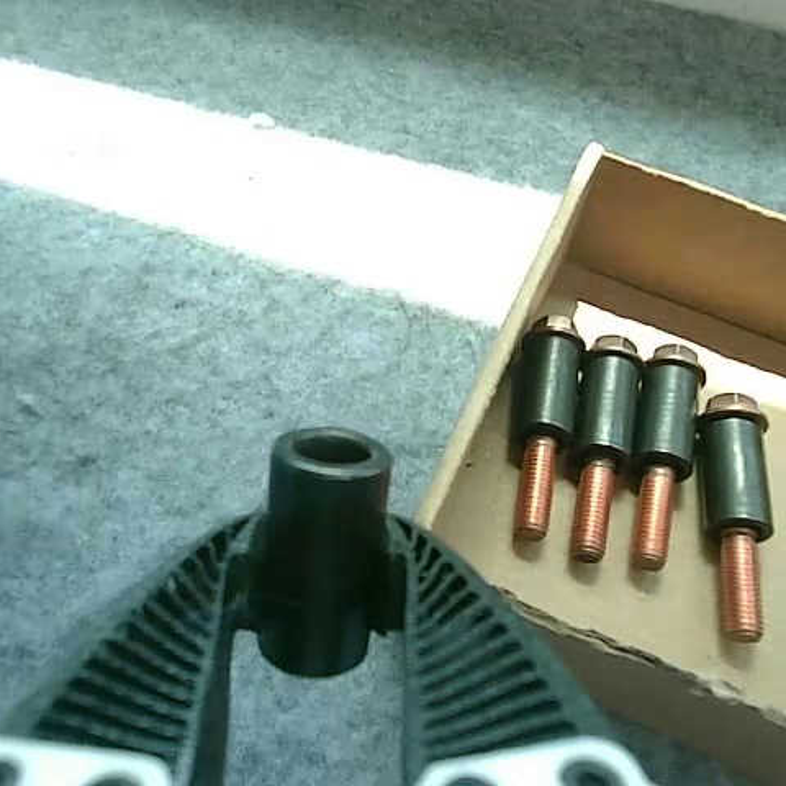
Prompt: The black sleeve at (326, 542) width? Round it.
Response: roughly 2 centimeters

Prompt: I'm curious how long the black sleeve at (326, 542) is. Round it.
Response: Estimated 4 centimeters.

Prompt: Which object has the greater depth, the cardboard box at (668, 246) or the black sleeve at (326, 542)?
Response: The cardboard box is further.

